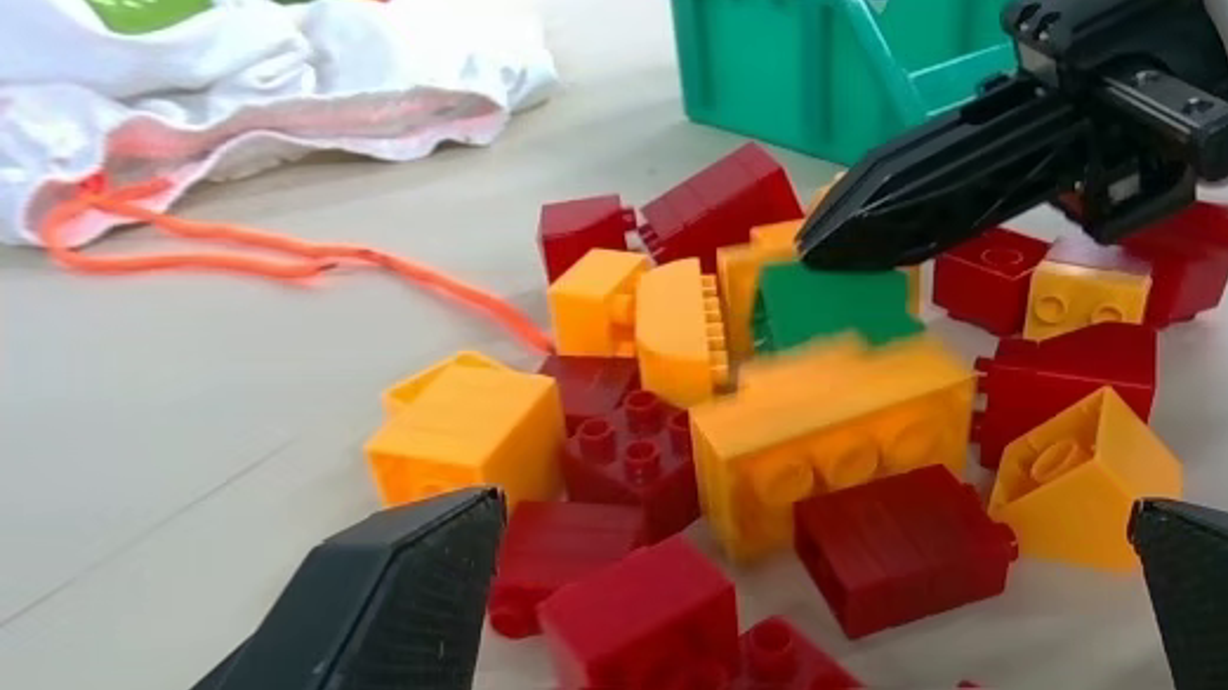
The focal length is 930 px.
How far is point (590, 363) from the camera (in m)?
0.253
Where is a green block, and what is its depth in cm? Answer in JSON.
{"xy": [804, 304], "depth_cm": 23.5}
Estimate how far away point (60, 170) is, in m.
0.407
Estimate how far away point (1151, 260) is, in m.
0.265
